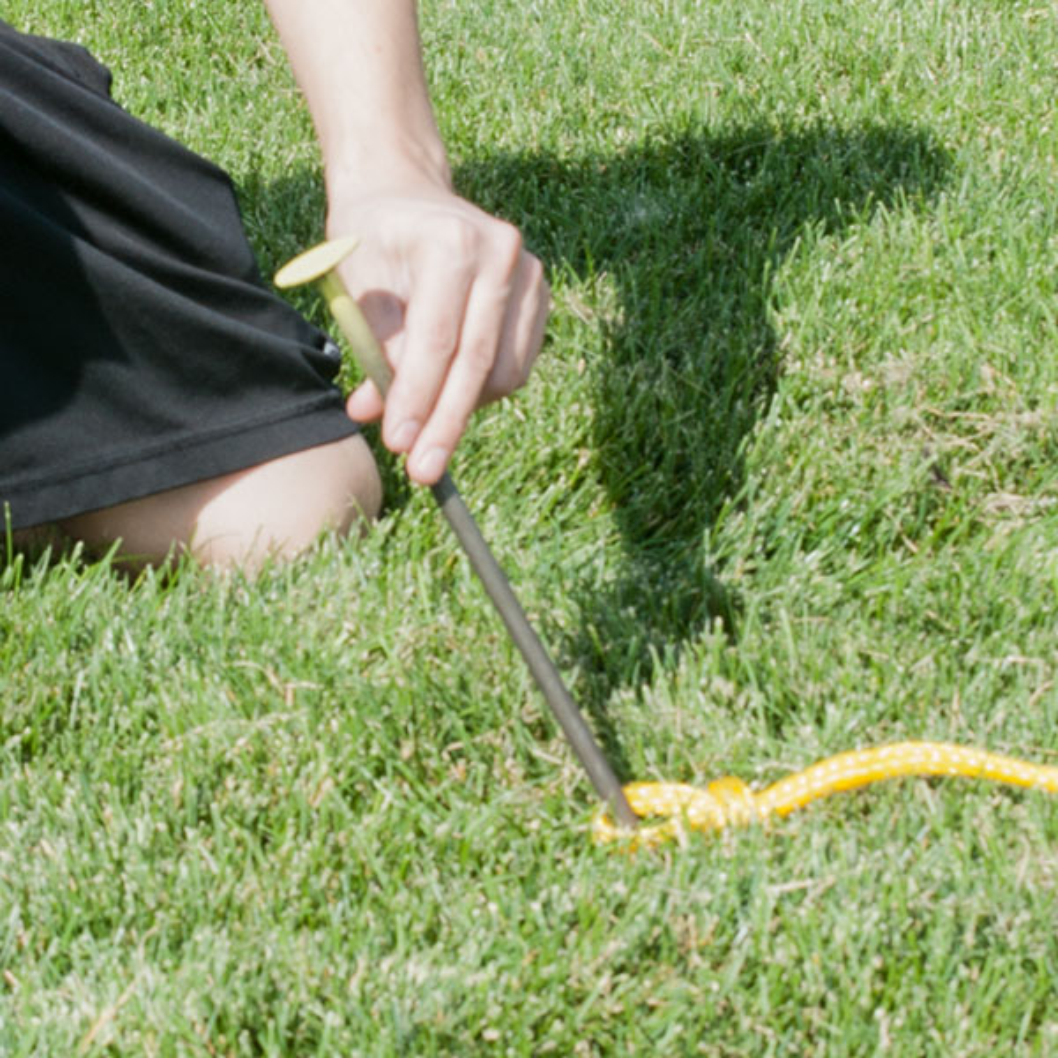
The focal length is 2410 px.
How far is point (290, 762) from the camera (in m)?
1.310
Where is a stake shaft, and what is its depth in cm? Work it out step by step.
Pixel: (489, 572)
Opposite edges: (325, 275), (632, 826)
Size in pixels = √((632 - 325)² + (826 - 275)²) = 631 px
Actual size ≈ 31.0 cm
Distance = focal length · actual size / size in pixels = 2410 · 31.0 / 631 = 118.4 cm
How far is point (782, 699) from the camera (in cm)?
134.3
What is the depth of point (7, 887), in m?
1.244
